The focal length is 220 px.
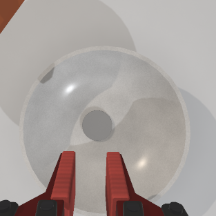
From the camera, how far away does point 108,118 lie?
7.10 inches

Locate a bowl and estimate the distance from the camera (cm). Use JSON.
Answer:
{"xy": [131, 111], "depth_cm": 18.2}

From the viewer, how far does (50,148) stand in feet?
0.573

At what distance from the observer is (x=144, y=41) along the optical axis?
0.183 m

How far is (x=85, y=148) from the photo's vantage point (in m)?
0.184

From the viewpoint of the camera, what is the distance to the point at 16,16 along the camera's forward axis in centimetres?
18.1

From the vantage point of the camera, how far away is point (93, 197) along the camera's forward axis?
6.70 inches

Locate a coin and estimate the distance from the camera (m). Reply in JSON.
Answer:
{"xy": [97, 125], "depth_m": 0.181}

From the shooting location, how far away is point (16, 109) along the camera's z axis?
18.5 cm

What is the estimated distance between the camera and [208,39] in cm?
18.3
